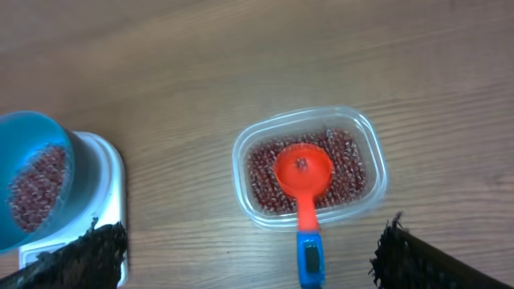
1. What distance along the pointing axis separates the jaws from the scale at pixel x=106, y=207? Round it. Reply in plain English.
The scale: 22 centimetres.
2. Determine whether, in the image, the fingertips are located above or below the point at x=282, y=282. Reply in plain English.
The fingertips appear above the point at x=282, y=282 in the image.
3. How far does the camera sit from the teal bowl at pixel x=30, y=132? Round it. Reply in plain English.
About 36 centimetres from the camera.
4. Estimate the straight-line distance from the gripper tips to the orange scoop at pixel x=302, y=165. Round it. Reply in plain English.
About 23 centimetres.
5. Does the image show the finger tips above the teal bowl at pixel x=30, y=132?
No.
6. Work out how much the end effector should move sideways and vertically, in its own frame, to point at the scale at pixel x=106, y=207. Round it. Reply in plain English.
To center the scale at pixel x=106, y=207 on the tool axis, the gripper moves 21 centimetres left and 16 centimetres down.
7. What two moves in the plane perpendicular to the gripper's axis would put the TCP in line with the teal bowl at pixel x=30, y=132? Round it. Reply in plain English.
The gripper should go 31 centimetres left and 6 centimetres down.
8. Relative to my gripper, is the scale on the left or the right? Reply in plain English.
Left.
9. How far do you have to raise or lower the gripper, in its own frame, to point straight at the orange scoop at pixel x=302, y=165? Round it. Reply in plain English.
Move 9 centimetres down.
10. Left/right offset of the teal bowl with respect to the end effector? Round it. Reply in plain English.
31 centimetres left, roughly.
